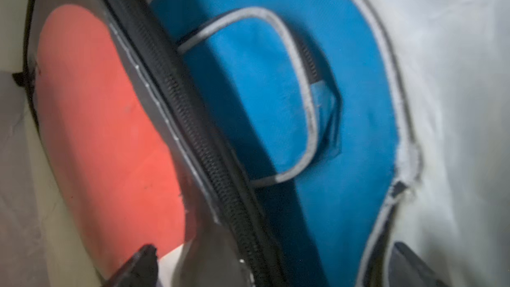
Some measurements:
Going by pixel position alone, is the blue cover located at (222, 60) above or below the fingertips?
above

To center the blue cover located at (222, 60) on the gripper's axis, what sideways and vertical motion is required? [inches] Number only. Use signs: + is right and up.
[-1.0, 1.8]

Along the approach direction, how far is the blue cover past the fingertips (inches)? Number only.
2.7

